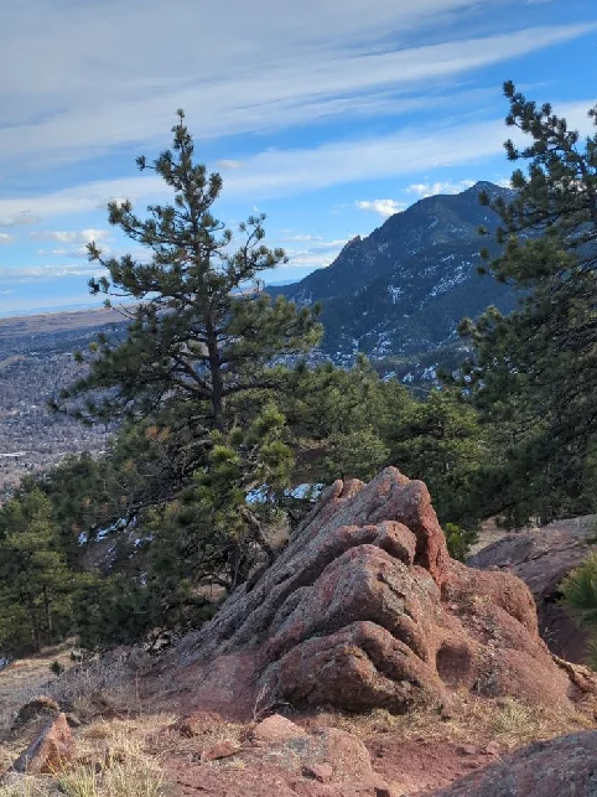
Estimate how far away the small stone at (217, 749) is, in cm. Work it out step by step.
Endpoints: (200, 756), (238, 746)
True span ≈ 35.5 cm
Apparent span = √((238 − 200)² + (756 − 746)²) = 39 px
Focal length ≈ 740 px
Depth = focal length × true span / apparent span = 740 × 35.5 / 39 = 673.6 cm
